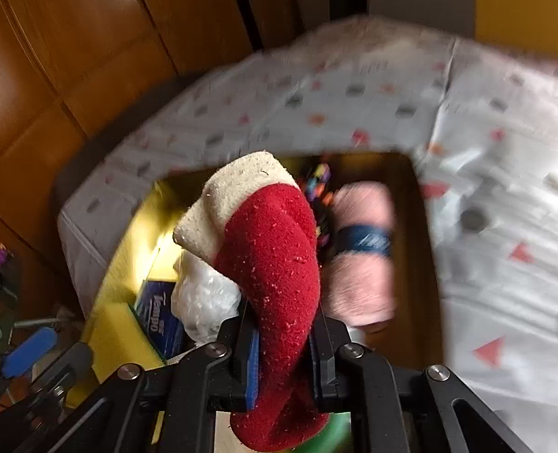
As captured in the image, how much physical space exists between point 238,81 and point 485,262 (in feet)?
1.879

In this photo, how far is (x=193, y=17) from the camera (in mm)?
787

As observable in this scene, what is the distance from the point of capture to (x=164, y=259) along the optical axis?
0.984 feet

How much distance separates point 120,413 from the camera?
0.051 m

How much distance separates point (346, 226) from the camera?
213mm

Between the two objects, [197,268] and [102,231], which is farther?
[102,231]

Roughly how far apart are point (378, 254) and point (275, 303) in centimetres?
12.2

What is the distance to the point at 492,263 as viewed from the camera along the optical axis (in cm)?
19.3

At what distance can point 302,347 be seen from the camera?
0.288 ft

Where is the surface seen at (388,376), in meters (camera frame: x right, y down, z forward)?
(0.030, 0.041, 0.066)

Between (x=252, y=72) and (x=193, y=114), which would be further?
(x=252, y=72)

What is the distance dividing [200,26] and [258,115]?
73.0 centimetres

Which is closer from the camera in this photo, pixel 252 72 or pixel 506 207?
pixel 506 207

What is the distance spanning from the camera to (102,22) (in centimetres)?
56.3

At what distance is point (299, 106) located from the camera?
41.4cm

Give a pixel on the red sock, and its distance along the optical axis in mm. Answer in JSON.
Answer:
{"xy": [279, 268], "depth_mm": 96}

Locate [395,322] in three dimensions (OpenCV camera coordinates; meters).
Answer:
(0.087, 0.072, 0.191)

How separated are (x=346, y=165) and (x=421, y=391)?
21.6 centimetres
